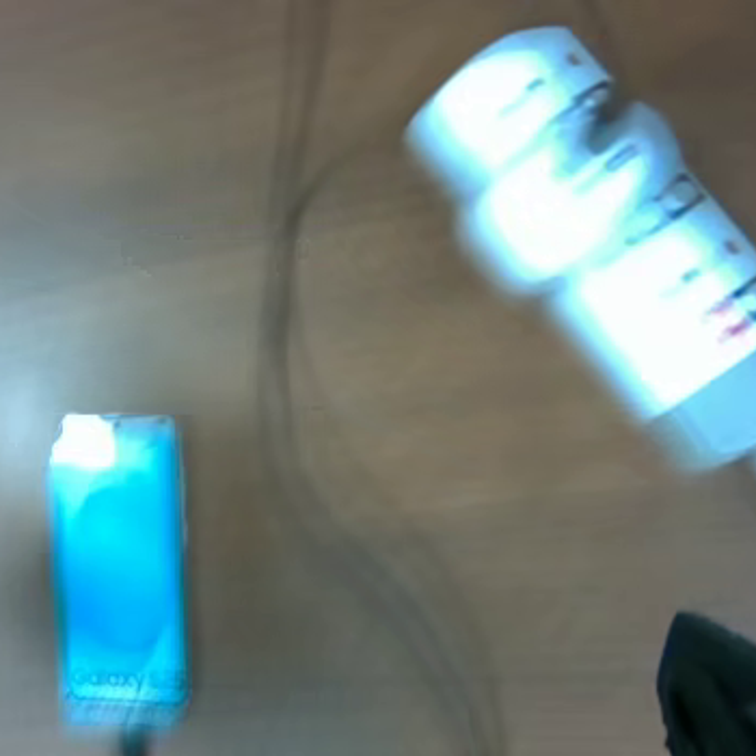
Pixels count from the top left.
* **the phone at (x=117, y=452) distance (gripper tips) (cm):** 28.4
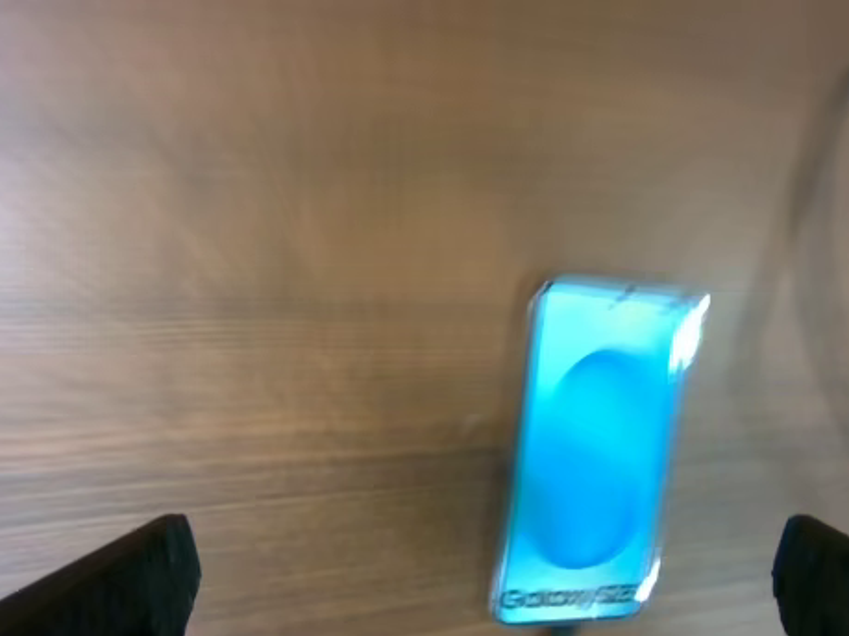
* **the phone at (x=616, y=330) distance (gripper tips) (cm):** 16.5
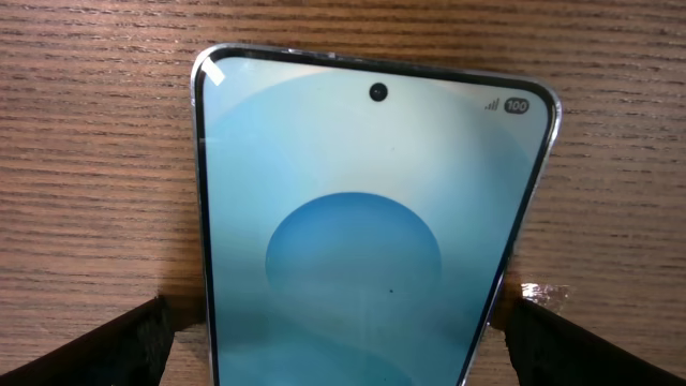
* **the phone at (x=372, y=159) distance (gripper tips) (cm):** 4.8
